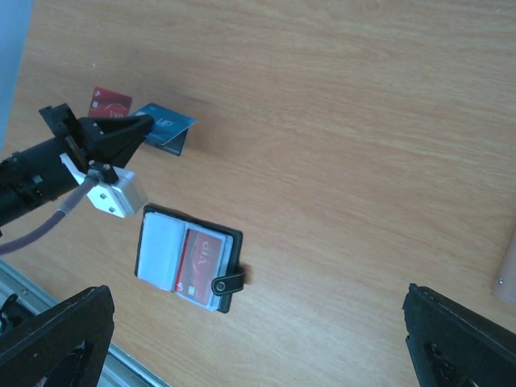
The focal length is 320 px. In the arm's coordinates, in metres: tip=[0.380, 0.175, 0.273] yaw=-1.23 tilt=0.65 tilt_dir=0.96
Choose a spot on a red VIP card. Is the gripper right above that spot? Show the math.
Red VIP card: at (199, 264)
Where the gripper would land: (358, 238)
Error right in the image ~ -0.190 m
Error up in the image ~ -0.038 m
Image right, in the arm's axes = (cos(yaw), sin(yaw)) = (cos(-1.23), sin(-1.23)) = (0.334, -0.942)
Image up, in the arm's axes = (-sin(yaw), cos(yaw)) = (0.942, 0.334)
Move = error right * image right + error up * image up = -0.190 * (0.334, -0.942) + (-0.038) * (0.942, 0.334) = (-0.099, 0.166) m
Goal = tip + move = (0.380, 0.175) + (-0.099, 0.166) = (0.281, 0.341) m
Distance to move = sqrt((-0.099)**2 + 0.166**2) = 0.193 m
Lined up (within 0.02 m)? 0.193 >= 0.02, so no
